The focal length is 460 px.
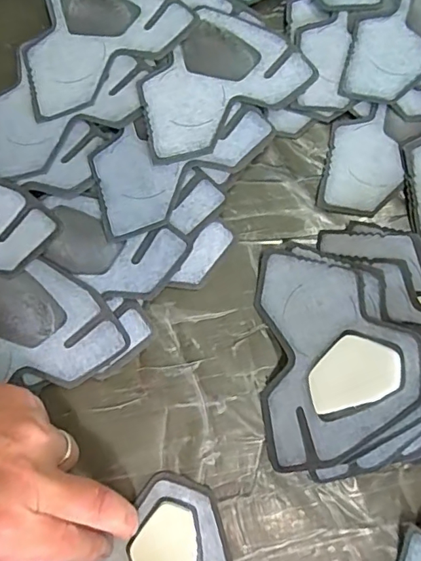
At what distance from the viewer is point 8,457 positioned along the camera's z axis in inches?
8.72

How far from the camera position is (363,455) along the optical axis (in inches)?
10.15

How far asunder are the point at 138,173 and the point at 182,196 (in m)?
0.033

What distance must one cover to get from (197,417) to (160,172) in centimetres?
15.7

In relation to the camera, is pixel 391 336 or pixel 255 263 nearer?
pixel 391 336

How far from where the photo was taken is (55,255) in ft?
0.975

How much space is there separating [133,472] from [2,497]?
90 mm

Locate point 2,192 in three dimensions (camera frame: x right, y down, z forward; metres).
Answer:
(-0.134, -0.057, 0.303)

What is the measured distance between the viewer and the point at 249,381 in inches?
11.65

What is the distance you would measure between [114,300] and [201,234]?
2.72 inches

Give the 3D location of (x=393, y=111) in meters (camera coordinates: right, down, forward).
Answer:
(0.131, -0.121, 0.313)

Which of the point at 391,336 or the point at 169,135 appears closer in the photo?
the point at 391,336

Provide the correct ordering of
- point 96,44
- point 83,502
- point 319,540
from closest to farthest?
point 83,502, point 319,540, point 96,44

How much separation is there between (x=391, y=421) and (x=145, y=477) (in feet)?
0.483

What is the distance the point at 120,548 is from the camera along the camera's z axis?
0.280 metres

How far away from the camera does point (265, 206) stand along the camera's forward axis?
313 mm

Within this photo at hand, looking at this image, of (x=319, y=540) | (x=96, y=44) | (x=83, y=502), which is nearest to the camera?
(x=83, y=502)

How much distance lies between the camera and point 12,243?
298 millimetres

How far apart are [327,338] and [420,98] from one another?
0.614 ft

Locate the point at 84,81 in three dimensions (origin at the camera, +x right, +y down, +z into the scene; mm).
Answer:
(-86, -137, 312)

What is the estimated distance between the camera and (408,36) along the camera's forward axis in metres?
0.314

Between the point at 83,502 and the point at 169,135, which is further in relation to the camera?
the point at 169,135

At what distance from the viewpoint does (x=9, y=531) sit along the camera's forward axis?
8.34 inches
